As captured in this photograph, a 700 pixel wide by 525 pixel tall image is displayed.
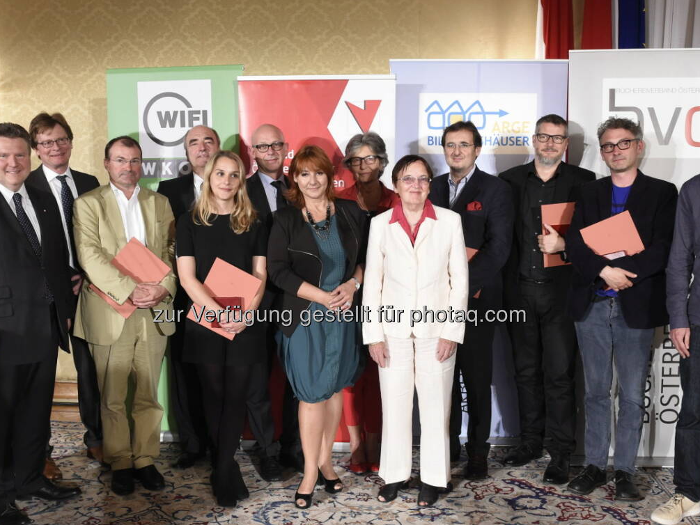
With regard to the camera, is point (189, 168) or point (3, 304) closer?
point (3, 304)

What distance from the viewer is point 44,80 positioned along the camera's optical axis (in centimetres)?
492

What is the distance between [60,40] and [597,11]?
150 inches

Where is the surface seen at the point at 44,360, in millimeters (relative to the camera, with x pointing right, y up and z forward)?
(-1325, -424, 2880)

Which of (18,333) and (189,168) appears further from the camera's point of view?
(189,168)

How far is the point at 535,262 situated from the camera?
10.7 ft

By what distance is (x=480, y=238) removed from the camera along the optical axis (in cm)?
318

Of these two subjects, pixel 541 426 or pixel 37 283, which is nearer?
pixel 37 283

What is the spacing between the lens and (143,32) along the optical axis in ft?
15.9

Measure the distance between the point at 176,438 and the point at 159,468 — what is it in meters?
0.35

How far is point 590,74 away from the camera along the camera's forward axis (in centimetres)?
349

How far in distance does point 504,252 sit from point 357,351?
84 centimetres

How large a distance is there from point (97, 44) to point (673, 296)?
4.20 metres

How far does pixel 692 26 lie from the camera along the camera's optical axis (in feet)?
14.3

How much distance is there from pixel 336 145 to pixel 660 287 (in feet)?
5.85

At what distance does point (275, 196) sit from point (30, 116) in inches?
104

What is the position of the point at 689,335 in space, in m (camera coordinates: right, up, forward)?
(1.44, -0.31, 2.83)

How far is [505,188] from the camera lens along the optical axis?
3210mm

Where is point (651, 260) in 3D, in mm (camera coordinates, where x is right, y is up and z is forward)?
(1329, 8, 2928)

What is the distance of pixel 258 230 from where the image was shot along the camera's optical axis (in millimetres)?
2956

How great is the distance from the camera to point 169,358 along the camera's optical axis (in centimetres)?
357
